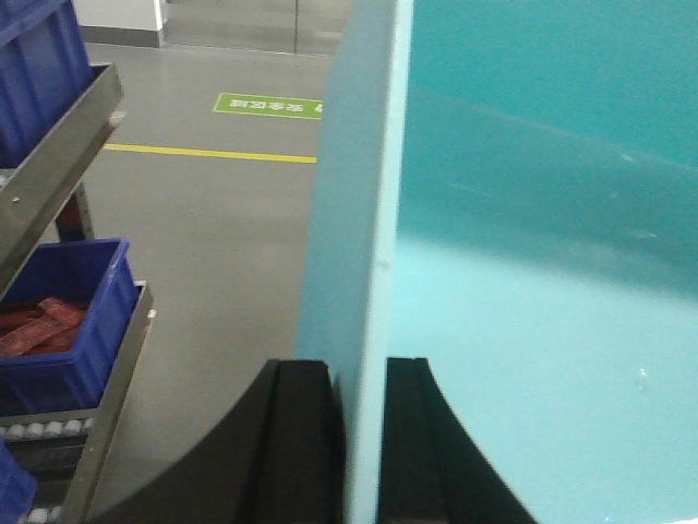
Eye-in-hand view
1. Of the pale turquoise blue bin at x=524, y=273 and point x=98, y=368, which one is farther from the camera?
point x=98, y=368
2. Of point x=244, y=426 and point x=425, y=197, which one is farther from the camera?
point x=425, y=197
3. Of point x=426, y=335 and point x=436, y=453, which one is farther from the camera?
point x=426, y=335
4. Of point x=23, y=138 and point x=374, y=369, which one is farther from the camera?
point x=23, y=138
5. Work out how far the pale turquoise blue bin at x=524, y=273 is from point x=23, y=138.
Looks like 696 mm.
6. Estimate, in the real 3D scene, the distance from point x=426, y=335 to point x=436, y=453.
Estimated: 144 mm.
